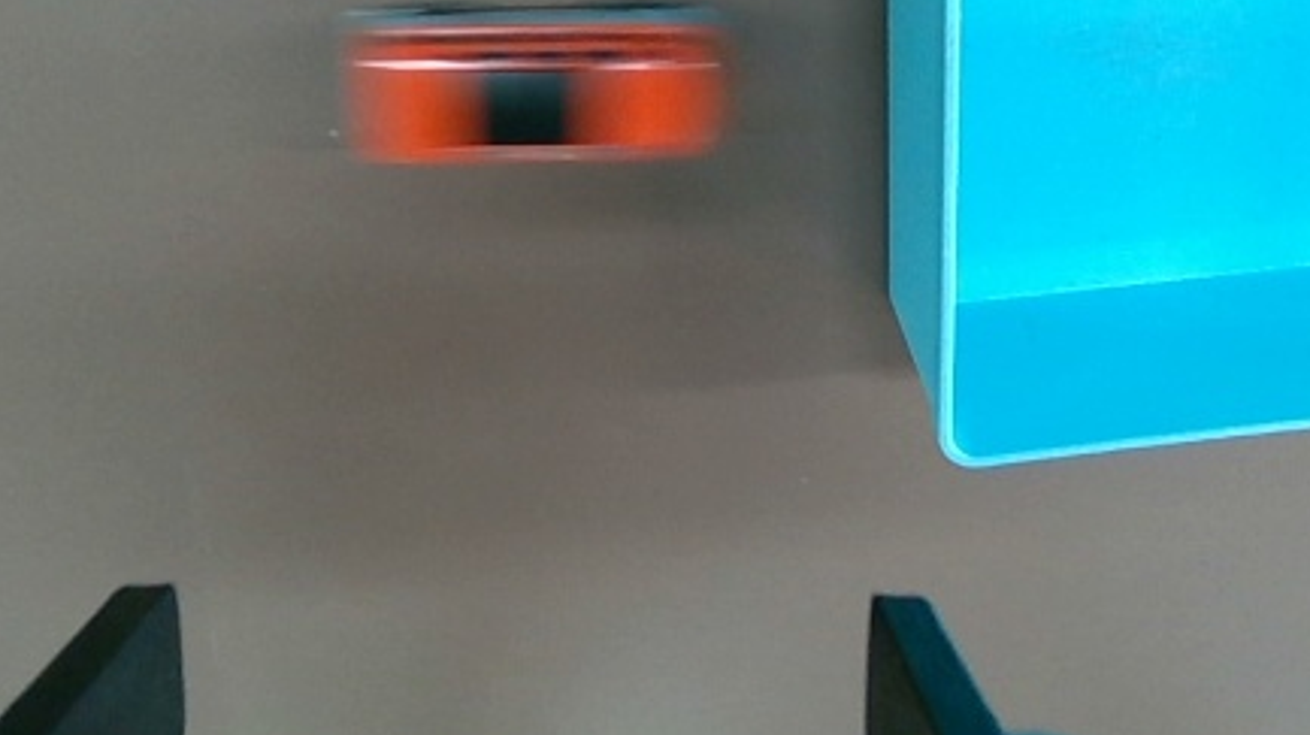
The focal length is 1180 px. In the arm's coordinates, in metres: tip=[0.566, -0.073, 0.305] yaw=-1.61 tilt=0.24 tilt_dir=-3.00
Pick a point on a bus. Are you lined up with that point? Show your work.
Bus: at (533, 95)
Spot straight below the gripper: (540, 109)
Gap right in the picture ≈ -0.002 m
Gap up in the picture ≈ 0.005 m
Picture right, in the arm's axes = (cos(yaw), sin(yaw)) = (cos(-1.61), sin(-1.61)) = (-0.039, -0.999)
Picture up, in the arm's axes = (-sin(yaw), cos(yaw)) = (0.999, -0.039)
Move = gap right · picture right + gap up · picture up = -0.002 · (-0.039, -0.999) + 0.005 · (0.999, -0.039) = (0.005, 0.002) m
New position = tip + move = (0.566, -0.073) + (0.005, 0.002) = (0.571, -0.071) m
Distance to move = √(0.005² + 0.002²) = 0.005 m
Lined up (within 0.02 m)? 0.005 < 0.02, so yes
